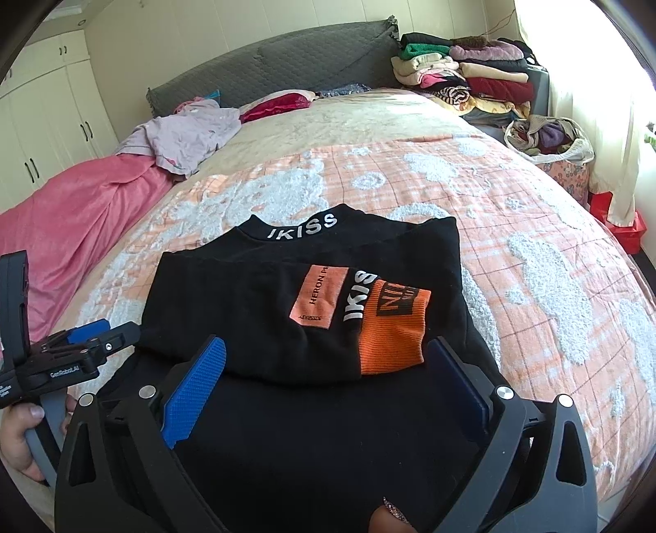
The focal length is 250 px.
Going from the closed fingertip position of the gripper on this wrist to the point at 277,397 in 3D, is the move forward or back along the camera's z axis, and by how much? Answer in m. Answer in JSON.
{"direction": "forward", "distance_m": 0.046}

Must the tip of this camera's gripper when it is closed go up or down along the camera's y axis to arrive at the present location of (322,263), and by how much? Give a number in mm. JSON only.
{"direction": "up", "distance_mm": 43}

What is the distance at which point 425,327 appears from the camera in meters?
0.19

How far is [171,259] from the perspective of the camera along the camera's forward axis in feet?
1.03

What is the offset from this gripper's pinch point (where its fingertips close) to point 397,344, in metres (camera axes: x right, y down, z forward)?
(0.052, 0.020, 0.047)

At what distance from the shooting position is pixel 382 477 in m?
0.12

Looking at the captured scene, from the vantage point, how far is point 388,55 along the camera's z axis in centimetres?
134.9

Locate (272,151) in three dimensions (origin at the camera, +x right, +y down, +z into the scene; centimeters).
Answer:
(-15.8, -35.0, 68.5)

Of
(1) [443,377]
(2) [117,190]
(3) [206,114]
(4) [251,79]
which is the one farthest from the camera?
(4) [251,79]

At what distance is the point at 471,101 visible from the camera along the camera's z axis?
1.05 metres

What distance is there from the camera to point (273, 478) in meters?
0.12

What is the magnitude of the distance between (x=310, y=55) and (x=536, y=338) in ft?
6.86

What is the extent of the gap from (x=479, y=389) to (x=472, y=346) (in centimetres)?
11.4

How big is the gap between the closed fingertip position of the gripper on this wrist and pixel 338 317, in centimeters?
9.1

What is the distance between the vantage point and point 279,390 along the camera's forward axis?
0.591 feet

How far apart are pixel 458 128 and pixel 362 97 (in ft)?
2.67

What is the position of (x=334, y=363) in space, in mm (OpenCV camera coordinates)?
(7, 70, 177)

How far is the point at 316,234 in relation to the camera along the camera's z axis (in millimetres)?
311

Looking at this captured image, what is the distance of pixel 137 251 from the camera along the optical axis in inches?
17.28

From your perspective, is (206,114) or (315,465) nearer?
(315,465)

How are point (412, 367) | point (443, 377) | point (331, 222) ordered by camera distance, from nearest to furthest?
point (443, 377) → point (412, 367) → point (331, 222)

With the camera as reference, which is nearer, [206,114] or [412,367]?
[412,367]

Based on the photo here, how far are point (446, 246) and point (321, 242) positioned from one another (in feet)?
0.47

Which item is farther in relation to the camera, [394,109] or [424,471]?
[394,109]

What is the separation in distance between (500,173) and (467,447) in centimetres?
46.4

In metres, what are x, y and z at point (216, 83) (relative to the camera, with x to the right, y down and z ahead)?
(-0.886, -1.505, 1.486)

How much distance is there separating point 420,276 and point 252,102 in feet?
5.93
